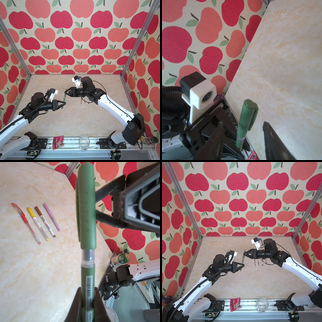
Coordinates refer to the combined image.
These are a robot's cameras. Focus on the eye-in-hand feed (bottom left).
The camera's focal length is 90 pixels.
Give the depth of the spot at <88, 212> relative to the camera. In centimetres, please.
The spot at <88, 212> sits about 6.3 cm away.
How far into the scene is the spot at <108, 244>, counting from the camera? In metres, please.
Somewhere near 0.772 m.
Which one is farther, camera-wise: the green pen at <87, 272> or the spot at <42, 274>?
The spot at <42, 274> lies farther out.
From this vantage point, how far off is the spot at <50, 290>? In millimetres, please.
I'd say 298 mm.
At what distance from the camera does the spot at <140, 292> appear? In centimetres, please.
Estimated at 75.5 cm.
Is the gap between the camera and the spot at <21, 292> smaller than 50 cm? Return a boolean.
True
